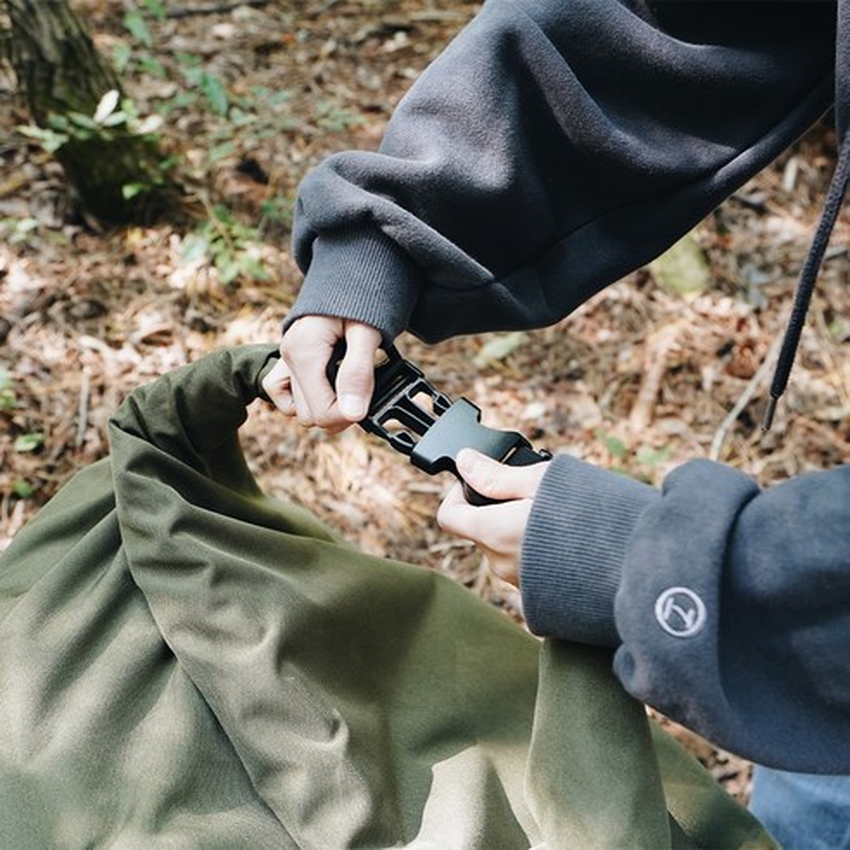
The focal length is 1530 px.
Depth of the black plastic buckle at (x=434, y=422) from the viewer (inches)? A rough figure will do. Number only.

32

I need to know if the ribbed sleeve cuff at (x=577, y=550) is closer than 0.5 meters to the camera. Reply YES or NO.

NO

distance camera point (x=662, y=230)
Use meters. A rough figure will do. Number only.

0.89

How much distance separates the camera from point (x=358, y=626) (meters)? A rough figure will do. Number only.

0.86

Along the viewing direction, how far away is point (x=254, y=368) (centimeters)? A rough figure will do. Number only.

88

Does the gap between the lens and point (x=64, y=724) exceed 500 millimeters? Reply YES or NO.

YES

